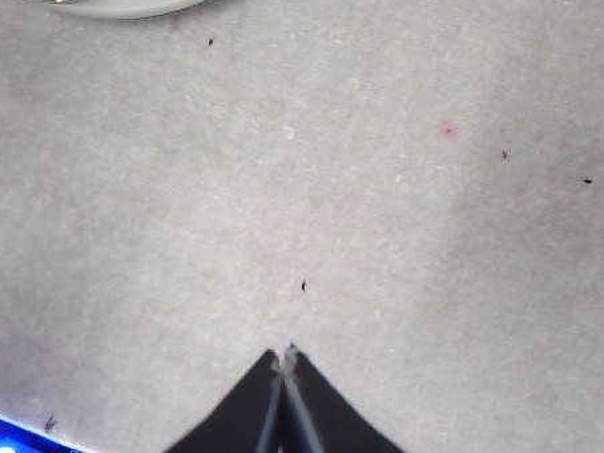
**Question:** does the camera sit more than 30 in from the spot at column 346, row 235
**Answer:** no

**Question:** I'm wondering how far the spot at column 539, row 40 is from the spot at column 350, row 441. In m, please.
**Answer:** 0.370 m

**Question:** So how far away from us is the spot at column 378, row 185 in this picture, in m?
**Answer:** 0.372 m

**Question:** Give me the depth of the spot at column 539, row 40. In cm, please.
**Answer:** 39.4 cm

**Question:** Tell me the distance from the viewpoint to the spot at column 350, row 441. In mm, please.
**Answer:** 88 mm

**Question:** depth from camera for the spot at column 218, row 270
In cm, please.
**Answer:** 35.8 cm

